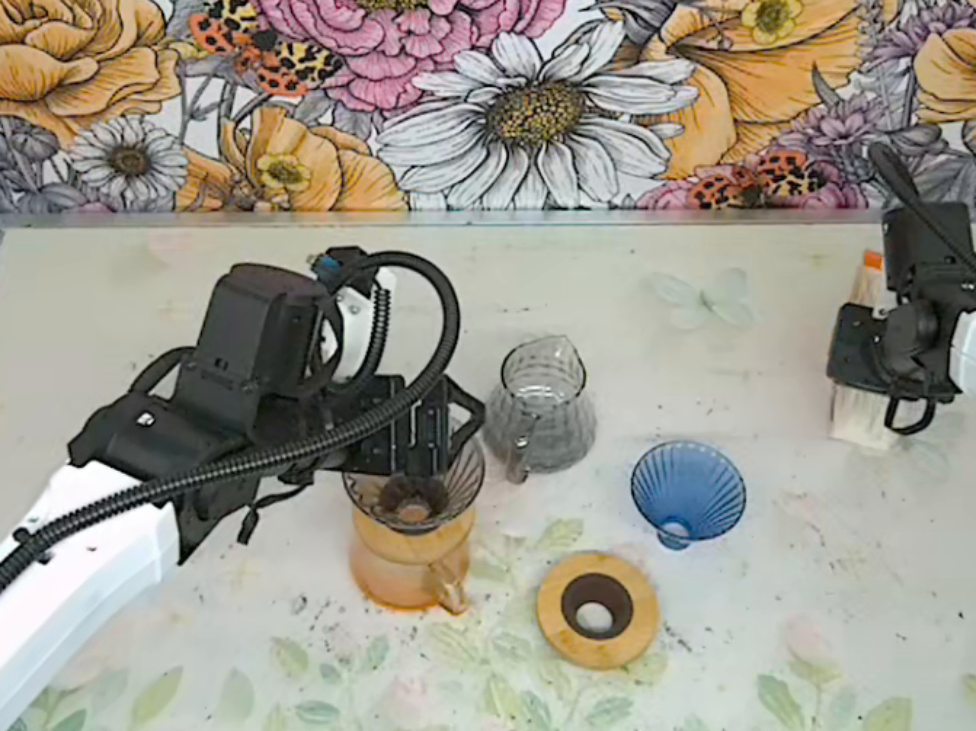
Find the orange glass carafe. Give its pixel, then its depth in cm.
(393, 568), 89.4 cm
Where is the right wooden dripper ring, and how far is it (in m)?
(598, 654), 0.892 m
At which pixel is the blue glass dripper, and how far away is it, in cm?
(685, 491), 97.5 cm
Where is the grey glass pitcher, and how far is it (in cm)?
(553, 425), 98.9 cm
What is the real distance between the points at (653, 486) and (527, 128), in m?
0.430
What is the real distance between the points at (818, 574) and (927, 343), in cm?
30.2
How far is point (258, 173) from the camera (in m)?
1.240
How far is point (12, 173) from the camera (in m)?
1.240
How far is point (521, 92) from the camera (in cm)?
114.9
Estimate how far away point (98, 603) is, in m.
0.522
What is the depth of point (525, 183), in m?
1.251
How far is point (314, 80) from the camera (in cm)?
113.9
